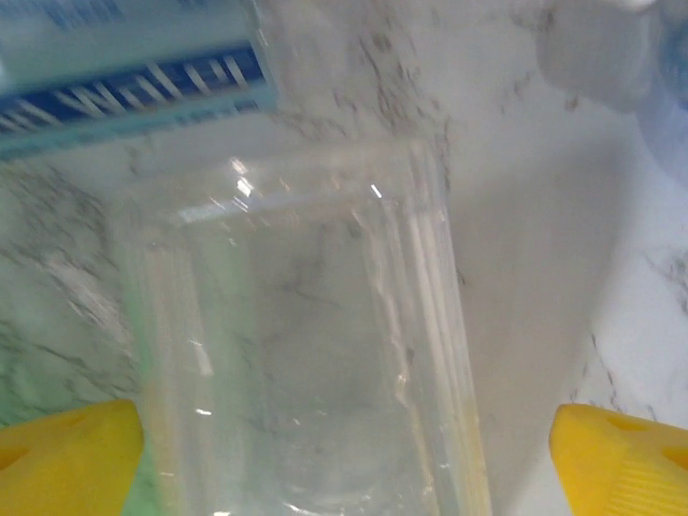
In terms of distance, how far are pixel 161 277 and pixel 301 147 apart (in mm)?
54

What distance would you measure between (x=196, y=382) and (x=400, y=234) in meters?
0.07

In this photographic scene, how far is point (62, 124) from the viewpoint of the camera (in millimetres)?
89

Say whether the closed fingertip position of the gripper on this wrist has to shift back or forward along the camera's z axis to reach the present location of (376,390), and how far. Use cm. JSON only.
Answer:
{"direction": "forward", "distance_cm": 2.9}

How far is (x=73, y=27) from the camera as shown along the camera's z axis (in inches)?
2.47

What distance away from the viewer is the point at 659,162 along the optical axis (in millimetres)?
123

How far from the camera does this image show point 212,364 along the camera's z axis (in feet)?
0.39

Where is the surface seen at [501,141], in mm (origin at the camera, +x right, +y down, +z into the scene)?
(45, -34, 121)

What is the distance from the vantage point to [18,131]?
8.8cm

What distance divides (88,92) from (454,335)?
0.345ft

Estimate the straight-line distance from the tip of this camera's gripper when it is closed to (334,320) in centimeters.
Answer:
3.4

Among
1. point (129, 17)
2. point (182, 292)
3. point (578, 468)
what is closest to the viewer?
point (129, 17)

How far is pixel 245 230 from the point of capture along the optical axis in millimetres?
119

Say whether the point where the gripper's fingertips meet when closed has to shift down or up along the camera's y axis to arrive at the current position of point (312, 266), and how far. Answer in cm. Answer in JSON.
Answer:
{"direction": "up", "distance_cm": 3.5}

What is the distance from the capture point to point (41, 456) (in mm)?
66

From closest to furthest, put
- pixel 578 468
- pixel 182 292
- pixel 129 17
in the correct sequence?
pixel 129 17 → pixel 578 468 → pixel 182 292

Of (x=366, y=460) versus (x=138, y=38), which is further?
(x=366, y=460)

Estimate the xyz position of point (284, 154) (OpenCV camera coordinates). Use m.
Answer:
(-0.017, -0.030, 0.119)

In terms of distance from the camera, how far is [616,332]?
4.88 inches

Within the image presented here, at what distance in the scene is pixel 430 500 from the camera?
0.406 feet

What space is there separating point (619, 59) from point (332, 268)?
102 mm

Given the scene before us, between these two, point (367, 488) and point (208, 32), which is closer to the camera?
point (208, 32)

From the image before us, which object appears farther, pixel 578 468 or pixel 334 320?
pixel 334 320

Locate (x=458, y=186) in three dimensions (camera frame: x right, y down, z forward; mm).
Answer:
(33, -21, 121)

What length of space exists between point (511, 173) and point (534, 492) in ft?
0.31

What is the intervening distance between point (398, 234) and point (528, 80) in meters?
0.06

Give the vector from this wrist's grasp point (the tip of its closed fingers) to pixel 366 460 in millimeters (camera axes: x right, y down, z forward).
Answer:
(6, 22, 29)
